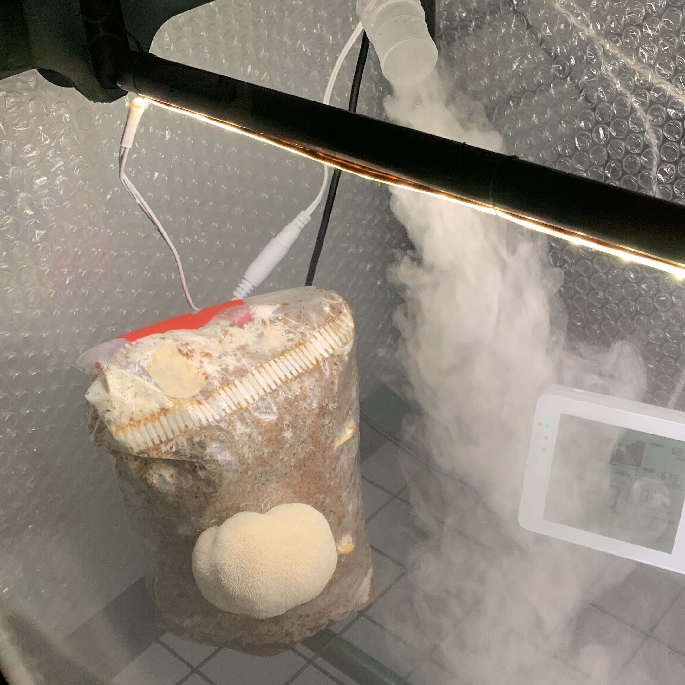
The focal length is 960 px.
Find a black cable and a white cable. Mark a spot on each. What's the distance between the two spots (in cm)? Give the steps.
Black cable: at (337, 171), depth: about 72.6 cm
White cable: at (305, 215), depth: about 66.3 cm
Gap in the image plane: about 4.7 cm
Depth gap = 72.6 - 66.3 = 6.3 cm
Distance = sqrt(gap in the image plane^2 + depth gap^2) = sqrt(4.7^2 + 6.3^2) = 7.9 cm
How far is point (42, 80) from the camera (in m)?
0.596
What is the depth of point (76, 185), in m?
0.640
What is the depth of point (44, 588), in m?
0.716
